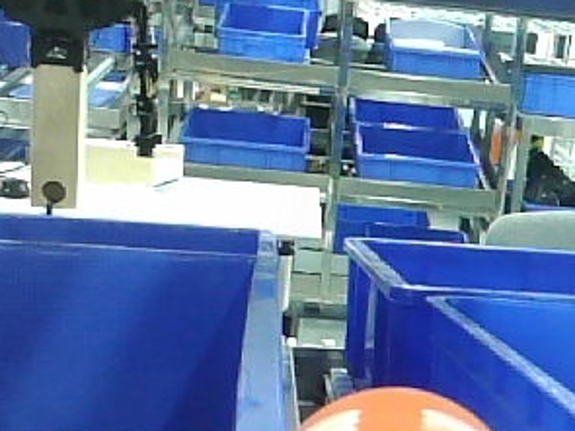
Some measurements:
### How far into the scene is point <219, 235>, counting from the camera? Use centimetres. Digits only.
110.4

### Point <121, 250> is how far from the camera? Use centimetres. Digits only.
71.5

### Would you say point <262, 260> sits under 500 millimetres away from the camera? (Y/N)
N

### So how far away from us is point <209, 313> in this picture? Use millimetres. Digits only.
717

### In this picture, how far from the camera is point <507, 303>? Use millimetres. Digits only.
735

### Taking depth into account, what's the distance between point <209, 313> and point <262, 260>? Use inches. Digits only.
2.2

